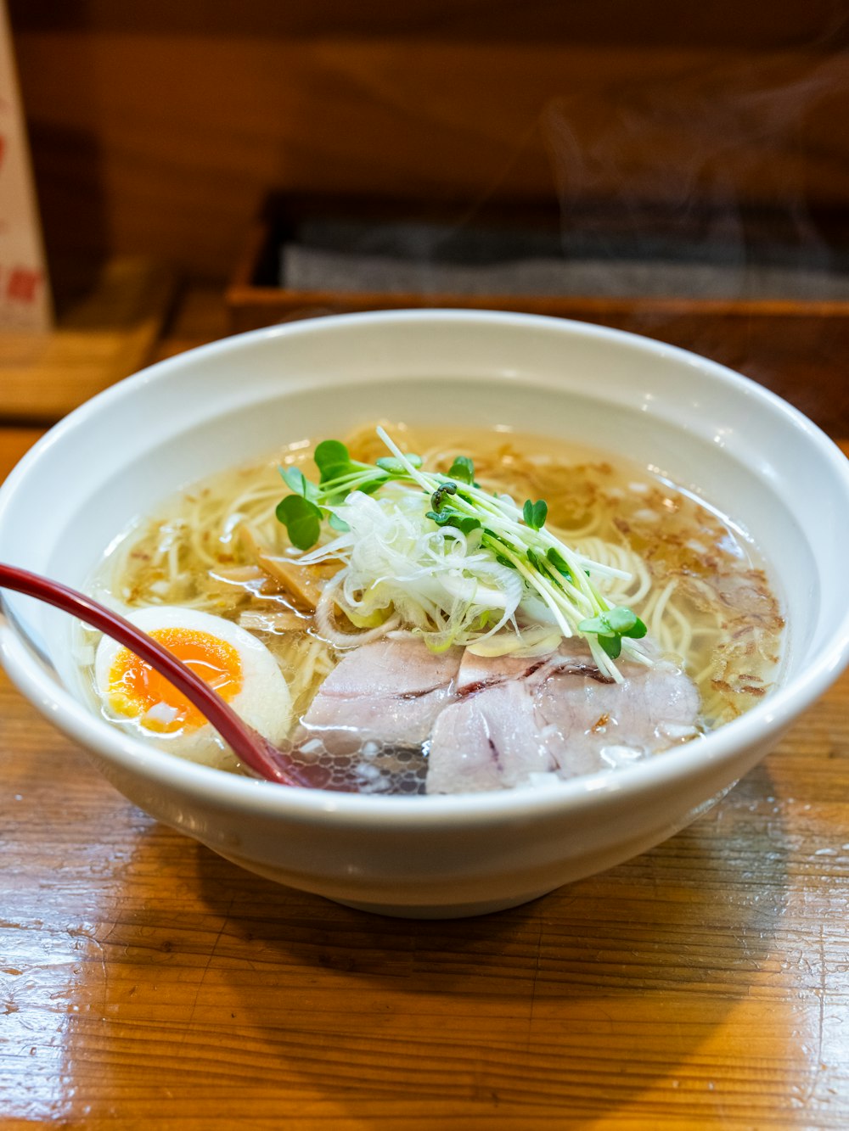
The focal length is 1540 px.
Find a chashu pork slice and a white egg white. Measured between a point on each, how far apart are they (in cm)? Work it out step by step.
Chashu pork slice: at (553, 719), depth ≈ 32.9 cm
White egg white: at (248, 702), depth ≈ 34.5 cm
Difference across the image ≈ 6.7 cm
Depth difference = 34.5 − 32.9 = 1.6 cm
Total distance = √(difference across the image² + depth difference²) = √(6.7² + 1.6²) = 6.9 cm
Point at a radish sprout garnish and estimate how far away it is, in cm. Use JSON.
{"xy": [450, 560], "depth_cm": 35.4}
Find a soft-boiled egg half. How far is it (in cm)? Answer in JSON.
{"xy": [207, 662], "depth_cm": 35.5}
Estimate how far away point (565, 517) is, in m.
0.418
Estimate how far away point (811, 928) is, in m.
0.321
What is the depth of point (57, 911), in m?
0.324
